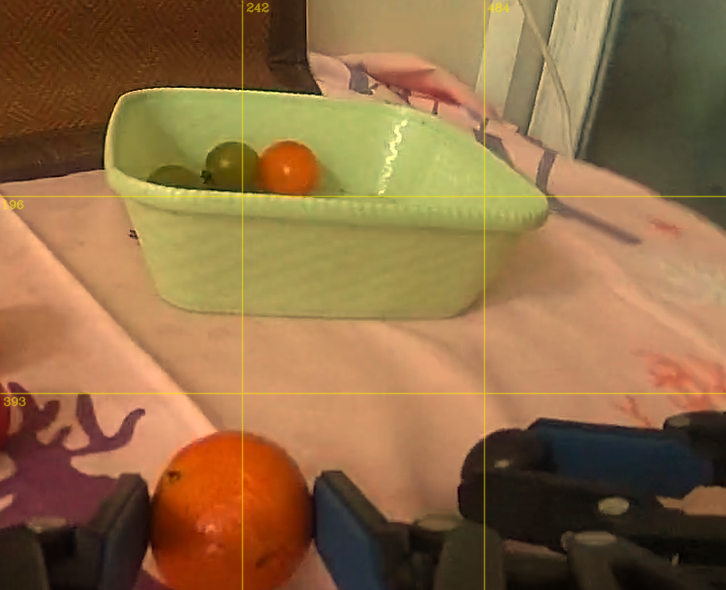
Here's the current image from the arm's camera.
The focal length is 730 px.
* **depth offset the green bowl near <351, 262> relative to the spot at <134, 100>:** -0.081 meters.
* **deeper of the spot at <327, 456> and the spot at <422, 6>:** The spot at <422, 6>.
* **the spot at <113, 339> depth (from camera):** 0.233 meters.
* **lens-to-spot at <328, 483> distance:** 0.135 meters.
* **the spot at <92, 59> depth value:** 0.446 meters.
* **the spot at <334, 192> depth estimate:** 0.397 meters.
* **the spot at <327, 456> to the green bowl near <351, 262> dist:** 0.079 meters.
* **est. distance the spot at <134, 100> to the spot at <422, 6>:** 0.388 meters.
